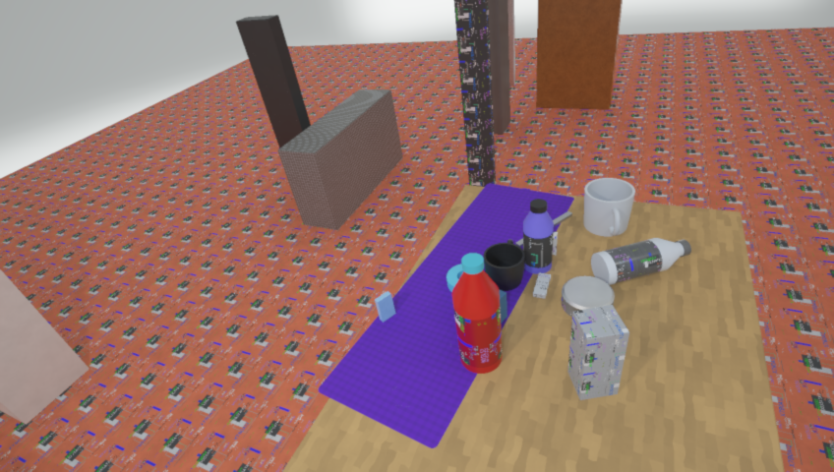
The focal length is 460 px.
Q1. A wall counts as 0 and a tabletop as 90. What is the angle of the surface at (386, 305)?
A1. Approx. 0°

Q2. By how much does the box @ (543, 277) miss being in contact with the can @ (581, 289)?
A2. Approx. 2.8 centimetres

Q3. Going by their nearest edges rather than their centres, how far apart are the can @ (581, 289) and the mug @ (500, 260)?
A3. Approx. 7.6 centimetres

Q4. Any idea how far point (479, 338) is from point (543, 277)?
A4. Approx. 24.8 centimetres

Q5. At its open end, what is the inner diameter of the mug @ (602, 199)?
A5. Approx. 8.5 centimetres

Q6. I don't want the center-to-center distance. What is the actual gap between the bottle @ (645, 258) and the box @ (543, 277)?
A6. Approx. 7.6 centimetres

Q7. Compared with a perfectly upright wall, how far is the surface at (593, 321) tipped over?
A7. Approx. 90°

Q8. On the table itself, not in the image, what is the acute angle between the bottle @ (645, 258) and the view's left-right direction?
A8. Approx. 12°

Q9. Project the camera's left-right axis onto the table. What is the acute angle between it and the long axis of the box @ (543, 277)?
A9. Approx. 68°

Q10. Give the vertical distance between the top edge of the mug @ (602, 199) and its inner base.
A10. Approx. 8.2 centimetres

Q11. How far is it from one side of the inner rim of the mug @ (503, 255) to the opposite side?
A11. Approx. 6.8 centimetres

